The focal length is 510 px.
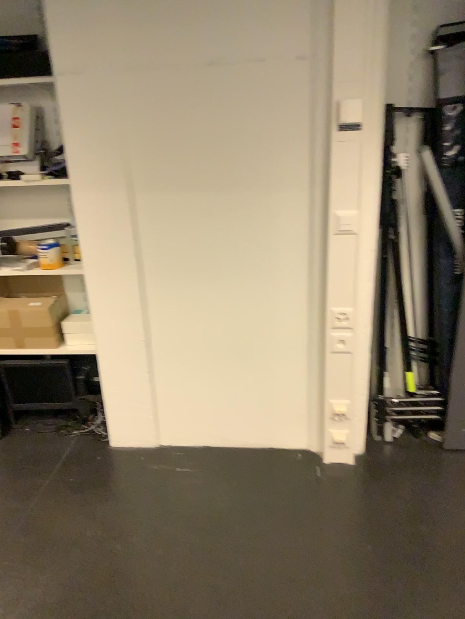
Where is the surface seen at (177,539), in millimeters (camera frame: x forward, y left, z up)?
(1928, 205, -889)

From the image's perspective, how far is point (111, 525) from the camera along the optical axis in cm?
201

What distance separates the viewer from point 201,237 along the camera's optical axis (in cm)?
211

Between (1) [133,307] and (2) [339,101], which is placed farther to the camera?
(1) [133,307]

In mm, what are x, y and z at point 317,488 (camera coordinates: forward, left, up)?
(2162, -361, -783)

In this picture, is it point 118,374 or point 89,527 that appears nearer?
point 89,527

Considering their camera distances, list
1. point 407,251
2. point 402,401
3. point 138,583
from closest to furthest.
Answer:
point 138,583
point 407,251
point 402,401

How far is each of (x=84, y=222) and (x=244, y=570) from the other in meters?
1.46

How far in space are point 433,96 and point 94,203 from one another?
1.42 metres

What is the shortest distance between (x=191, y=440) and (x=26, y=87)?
1773 millimetres

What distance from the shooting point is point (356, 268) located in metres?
1.99

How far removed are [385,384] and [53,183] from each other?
1840 mm

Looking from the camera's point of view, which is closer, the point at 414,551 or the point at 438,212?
the point at 414,551

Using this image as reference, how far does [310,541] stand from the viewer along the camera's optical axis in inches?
74.5

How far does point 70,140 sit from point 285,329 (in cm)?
116

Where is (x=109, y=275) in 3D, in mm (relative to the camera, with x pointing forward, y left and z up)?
(2186, 521, 115)

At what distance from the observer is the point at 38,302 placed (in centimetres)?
248

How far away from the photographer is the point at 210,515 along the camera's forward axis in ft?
6.69

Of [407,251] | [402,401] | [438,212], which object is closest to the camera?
[438,212]

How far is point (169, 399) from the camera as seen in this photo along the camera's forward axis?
240 cm

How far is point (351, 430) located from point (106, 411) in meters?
1.14

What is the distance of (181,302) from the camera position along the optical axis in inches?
87.4

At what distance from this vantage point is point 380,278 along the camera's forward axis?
92.0 inches
